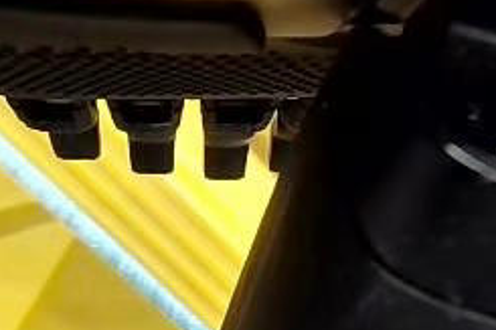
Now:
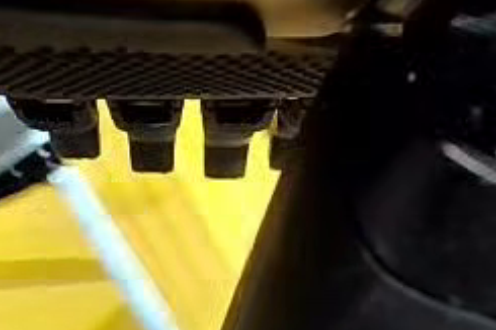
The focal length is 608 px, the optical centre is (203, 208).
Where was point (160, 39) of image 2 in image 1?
on the gripper
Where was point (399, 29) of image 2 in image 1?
on the gripper
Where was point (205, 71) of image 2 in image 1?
on the gripper
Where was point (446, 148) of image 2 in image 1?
on the gripper
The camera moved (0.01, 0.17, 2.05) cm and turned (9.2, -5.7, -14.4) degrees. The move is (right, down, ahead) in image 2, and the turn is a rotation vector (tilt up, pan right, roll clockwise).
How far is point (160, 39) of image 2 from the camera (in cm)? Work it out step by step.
Match in image 1: it moves with the camera, so can't triangulate
Depth by eye ≈ 6.4 cm
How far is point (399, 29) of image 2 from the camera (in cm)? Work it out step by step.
Match in image 1: it moves with the camera, so can't triangulate
Depth by eye ≈ 6.0 cm
